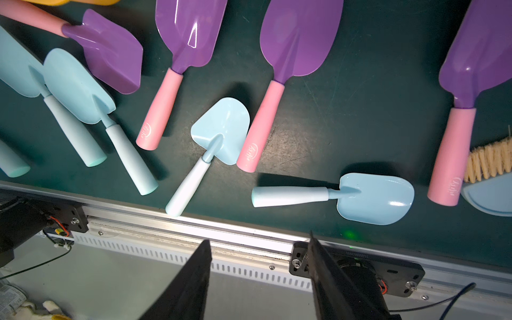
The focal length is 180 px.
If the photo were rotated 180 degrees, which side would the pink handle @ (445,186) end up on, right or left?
left
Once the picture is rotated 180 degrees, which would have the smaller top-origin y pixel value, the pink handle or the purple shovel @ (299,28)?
the pink handle
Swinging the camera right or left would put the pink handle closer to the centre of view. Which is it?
right
